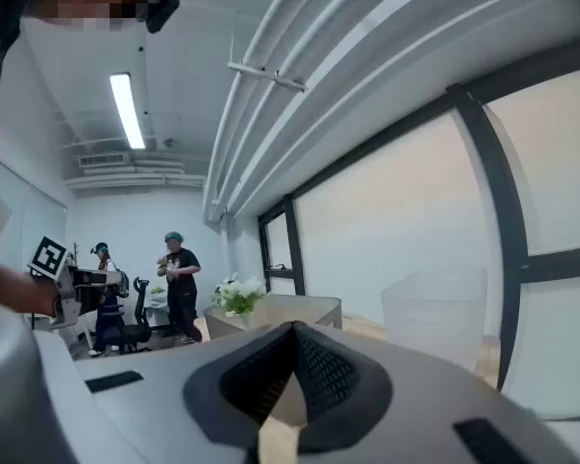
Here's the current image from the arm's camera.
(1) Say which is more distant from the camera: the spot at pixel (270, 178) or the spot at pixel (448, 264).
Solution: I'd go with the spot at pixel (270, 178).
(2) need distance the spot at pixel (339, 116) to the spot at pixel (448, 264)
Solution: ~0.95 m
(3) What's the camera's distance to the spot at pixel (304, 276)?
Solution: I'd say 1.73 m.
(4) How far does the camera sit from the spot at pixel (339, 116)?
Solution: 0.80 m or so.
